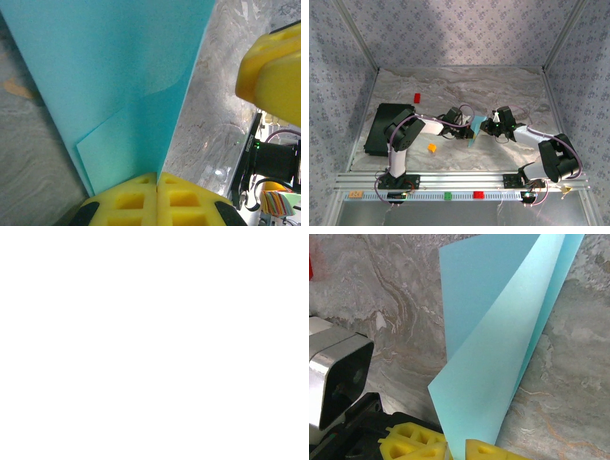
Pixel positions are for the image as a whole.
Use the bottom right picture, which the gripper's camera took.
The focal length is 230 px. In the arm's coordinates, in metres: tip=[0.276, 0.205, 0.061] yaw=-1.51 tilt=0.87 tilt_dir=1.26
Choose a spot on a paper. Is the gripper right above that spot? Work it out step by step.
Paper: pixel (500, 360)
Going straight down, the gripper lands at: (519, 420)
Offset right in the picture ≈ -0.004 m
Offset up in the picture ≈ 0.034 m
Picture right, in the arm's axes = (cos(yaw), sin(yaw)) = (cos(-1.51), sin(-1.51)) = (0.061, -0.998)
Picture up, in the arm's axes = (-sin(yaw), cos(yaw)) = (0.998, 0.061)
Move = offset right · picture right + offset up · picture up = -0.004 · (0.061, -0.998) + 0.034 · (0.998, 0.061) = (0.034, 0.006) m
New position = tip + move = (0.276, 0.205) + (0.034, 0.006) = (0.310, 0.211) m
Distance to move = √(0.034² + 0.006²) = 0.035 m
Lined up (within 0.02 m)? 0.035 ≥ 0.02, so no
